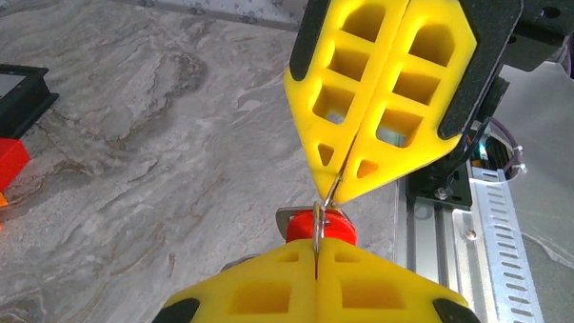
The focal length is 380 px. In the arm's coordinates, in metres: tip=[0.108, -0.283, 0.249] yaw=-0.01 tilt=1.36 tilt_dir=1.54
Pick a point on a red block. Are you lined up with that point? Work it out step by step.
Red block: pixel (13, 154)
Where the gripper would land if lowered vertically: below the picture
Error right in the picture ≈ -0.297 m
Error up in the picture ≈ 0.226 m
Picture right, in the arm's axes = (cos(yaw), sin(yaw)) = (cos(-0.01), sin(-0.01)) = (1.000, -0.010)
Picture up, in the arm's axes = (-sin(yaw), cos(yaw)) = (0.010, 1.000)
Move = error right × picture right + error up × picture up = -0.297 × (1.000, -0.010) + 0.226 × (0.010, 1.000) = (-0.295, 0.229) m
Target = tip + move = (0.108, -0.283) + (-0.295, 0.229) = (-0.187, -0.054) m
Distance to move = √((-0.295)² + 0.229²) = 0.373 m
Lined up (within 0.02 m)? 0.373 ≥ 0.02, so no
